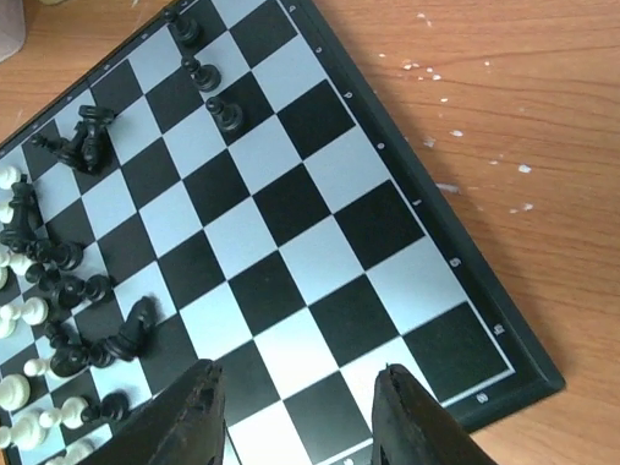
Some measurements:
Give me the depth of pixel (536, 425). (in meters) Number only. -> 0.201
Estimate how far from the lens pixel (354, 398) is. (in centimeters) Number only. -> 21.1
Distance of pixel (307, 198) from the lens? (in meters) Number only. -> 0.233
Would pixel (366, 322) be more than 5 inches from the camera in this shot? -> yes
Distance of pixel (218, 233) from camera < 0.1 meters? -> no
